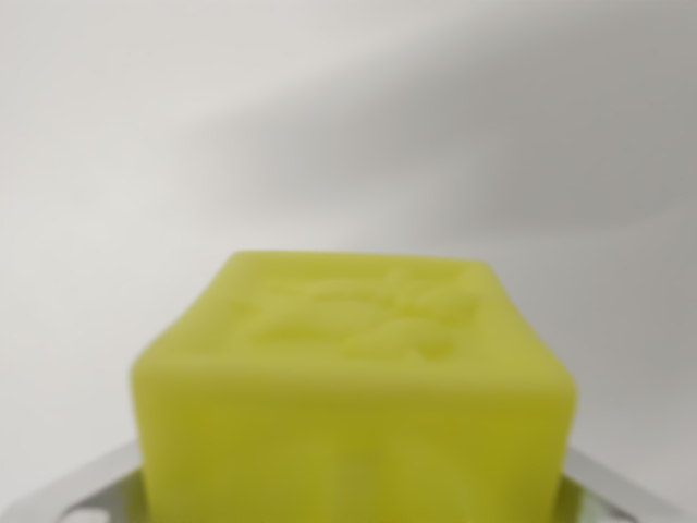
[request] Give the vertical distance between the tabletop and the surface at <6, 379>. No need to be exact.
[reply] Roughly 0.00 m.
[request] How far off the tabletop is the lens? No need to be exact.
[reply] Roughly 0.22 m.
